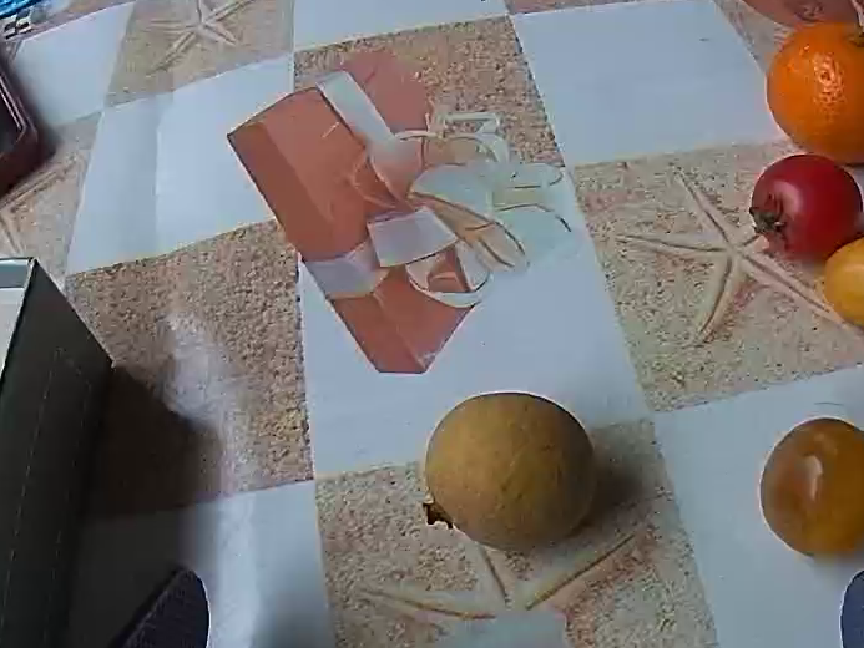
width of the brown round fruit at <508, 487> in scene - 1.1 inches
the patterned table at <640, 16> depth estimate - 8.3 inches
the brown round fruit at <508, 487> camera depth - 4.5 inches
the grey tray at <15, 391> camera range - 4.4 inches
